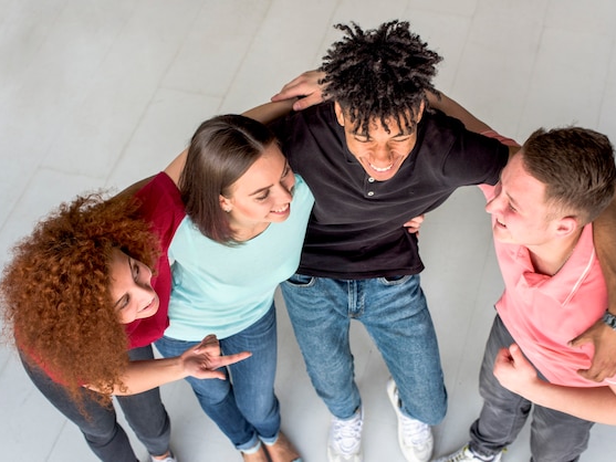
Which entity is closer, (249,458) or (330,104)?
(330,104)

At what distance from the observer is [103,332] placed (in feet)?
5.38

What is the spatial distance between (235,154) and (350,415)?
40.4 inches

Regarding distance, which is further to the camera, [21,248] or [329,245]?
[329,245]

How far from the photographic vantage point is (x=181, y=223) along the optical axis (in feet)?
6.16

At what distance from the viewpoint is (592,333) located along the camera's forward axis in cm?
160

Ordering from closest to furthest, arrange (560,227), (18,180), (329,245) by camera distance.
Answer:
(560,227) < (329,245) < (18,180)

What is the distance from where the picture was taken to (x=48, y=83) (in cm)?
343

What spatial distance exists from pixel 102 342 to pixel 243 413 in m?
0.81

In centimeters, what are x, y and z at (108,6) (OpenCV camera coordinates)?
(-95, -107, 365)

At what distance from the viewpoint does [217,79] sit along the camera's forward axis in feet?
10.9

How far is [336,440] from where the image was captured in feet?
7.97

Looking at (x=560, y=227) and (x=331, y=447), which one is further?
(x=331, y=447)

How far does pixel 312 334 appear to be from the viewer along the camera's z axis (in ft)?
7.19

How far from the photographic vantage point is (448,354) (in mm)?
2610

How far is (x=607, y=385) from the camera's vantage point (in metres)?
1.72

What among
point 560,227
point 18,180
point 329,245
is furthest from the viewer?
point 18,180

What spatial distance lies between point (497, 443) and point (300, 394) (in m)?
0.68

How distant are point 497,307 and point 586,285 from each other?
0.32 metres

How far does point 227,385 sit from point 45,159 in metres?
1.48

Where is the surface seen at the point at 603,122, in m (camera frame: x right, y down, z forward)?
(1.17, -0.43, 3.01)

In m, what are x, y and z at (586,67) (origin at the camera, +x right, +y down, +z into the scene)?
(1.15, -0.68, 3.15)

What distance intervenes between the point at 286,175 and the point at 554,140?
62 centimetres
